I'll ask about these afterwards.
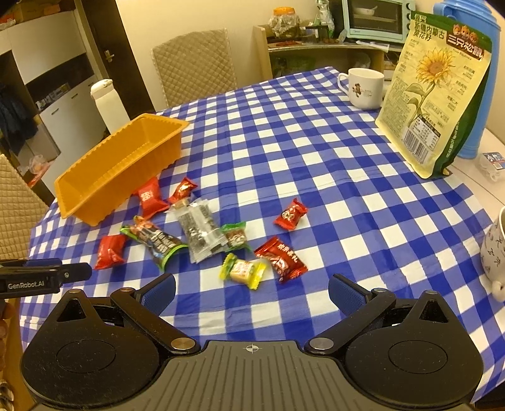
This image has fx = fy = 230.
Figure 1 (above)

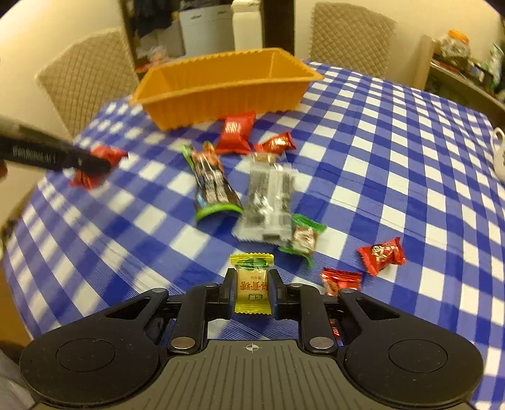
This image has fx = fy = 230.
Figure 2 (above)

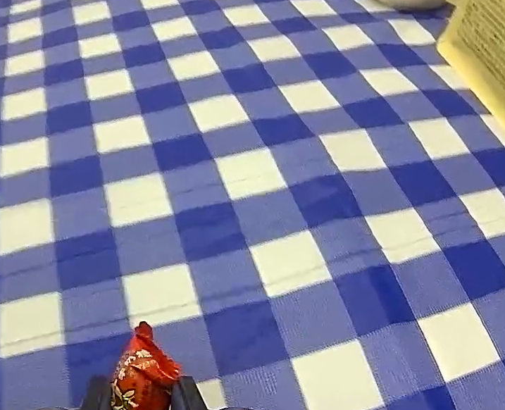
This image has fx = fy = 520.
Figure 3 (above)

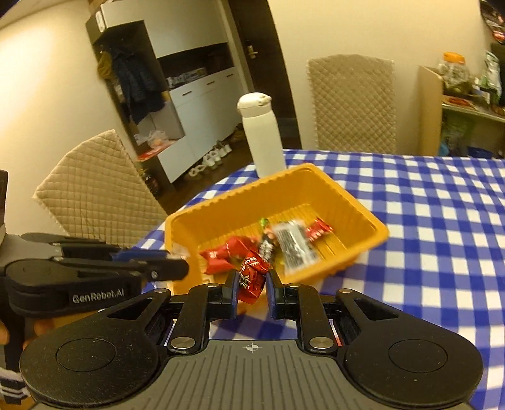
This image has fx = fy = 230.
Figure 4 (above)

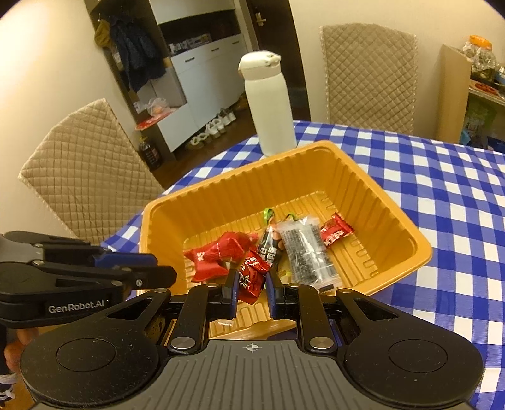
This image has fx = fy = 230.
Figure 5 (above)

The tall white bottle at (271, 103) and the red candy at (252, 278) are 30.3cm apart.
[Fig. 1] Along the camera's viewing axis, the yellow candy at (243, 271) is 24.3cm out.
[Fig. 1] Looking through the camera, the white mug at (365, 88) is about 40.4cm away.
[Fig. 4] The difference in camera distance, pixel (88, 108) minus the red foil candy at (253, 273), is 140.6cm.
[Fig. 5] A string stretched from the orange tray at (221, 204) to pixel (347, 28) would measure 96.7cm.
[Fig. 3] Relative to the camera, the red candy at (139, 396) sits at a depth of 13.1cm.
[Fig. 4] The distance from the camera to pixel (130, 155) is 203.7cm.
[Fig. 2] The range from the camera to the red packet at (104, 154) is 19.6cm.
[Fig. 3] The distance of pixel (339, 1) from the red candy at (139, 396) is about 35.7cm.
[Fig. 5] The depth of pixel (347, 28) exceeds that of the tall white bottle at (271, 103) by 33.8cm.
